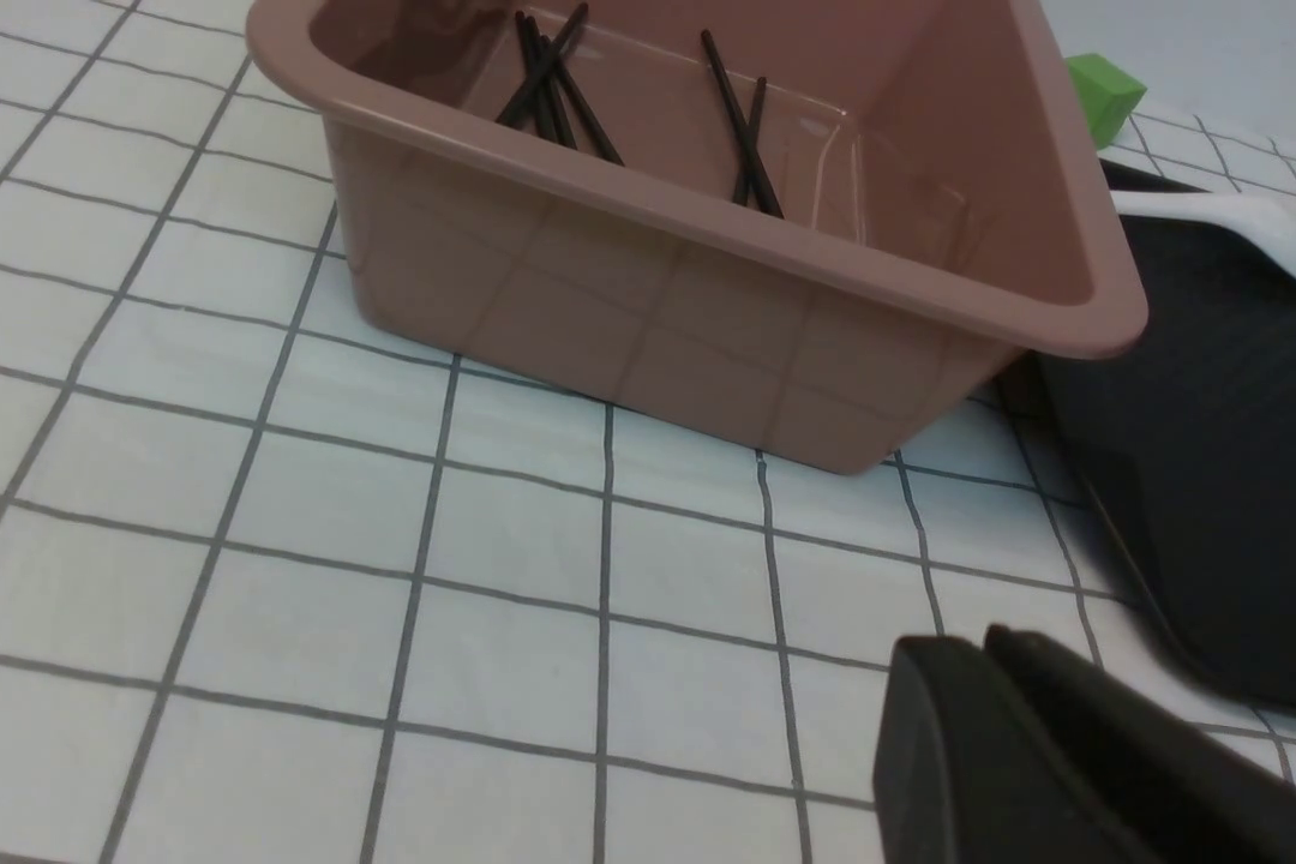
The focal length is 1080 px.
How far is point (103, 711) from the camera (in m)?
0.223
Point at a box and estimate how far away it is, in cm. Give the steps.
Position in the image: (694, 301)
Edge pixels: (345, 237), (1125, 237)
Apparent size = 1125 - 345 = 780 px
Actual size ~ 20.9 cm
Depth = focal length * actual size / apparent size = 1080 * 20.9 / 780 = 28.9 cm
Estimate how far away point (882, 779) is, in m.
0.120
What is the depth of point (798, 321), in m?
0.274
